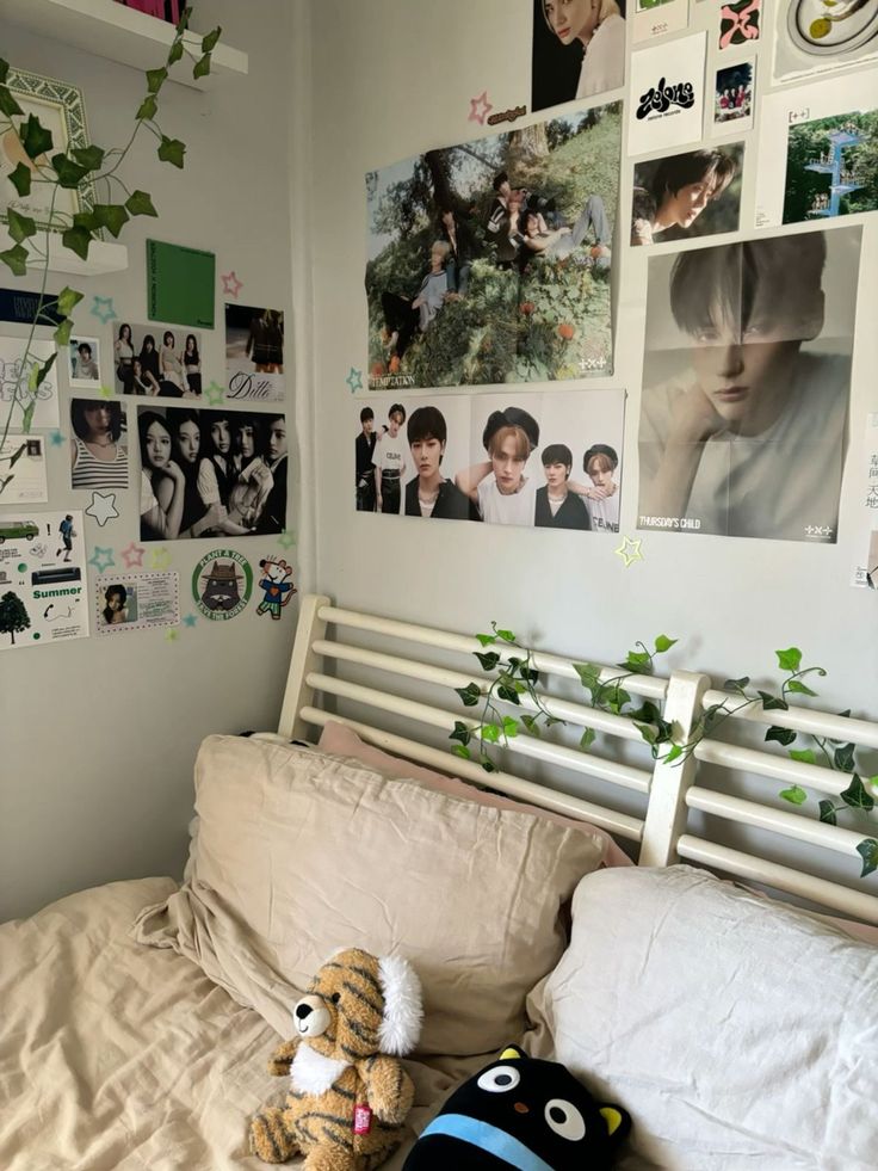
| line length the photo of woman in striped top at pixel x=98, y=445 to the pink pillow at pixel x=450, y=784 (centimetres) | 91.1 |
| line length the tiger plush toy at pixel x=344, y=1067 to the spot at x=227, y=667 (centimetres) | 102.4 |
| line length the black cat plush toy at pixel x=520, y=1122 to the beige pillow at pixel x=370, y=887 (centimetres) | 48.0 |
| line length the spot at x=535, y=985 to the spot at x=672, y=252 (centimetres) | 116.0 |
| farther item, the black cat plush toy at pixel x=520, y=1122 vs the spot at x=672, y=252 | spot at x=672, y=252 |
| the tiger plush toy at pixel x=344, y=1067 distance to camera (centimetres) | 165.6 |
